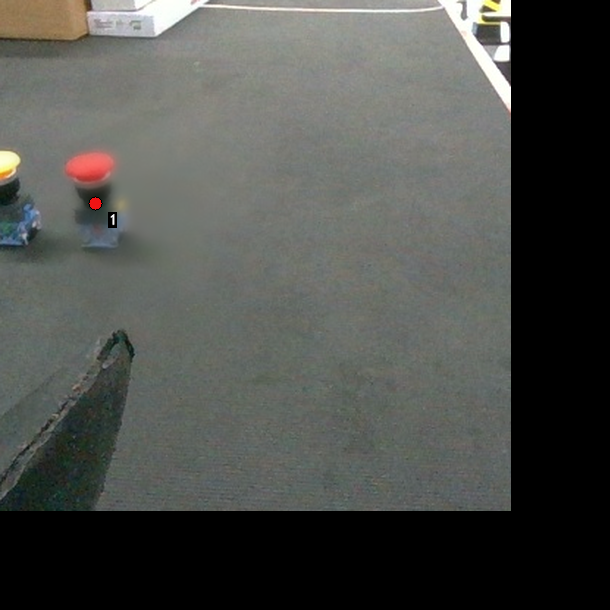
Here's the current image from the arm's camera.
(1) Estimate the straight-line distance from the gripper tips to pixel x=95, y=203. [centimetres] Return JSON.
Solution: {"estimate_cm": 43.7}
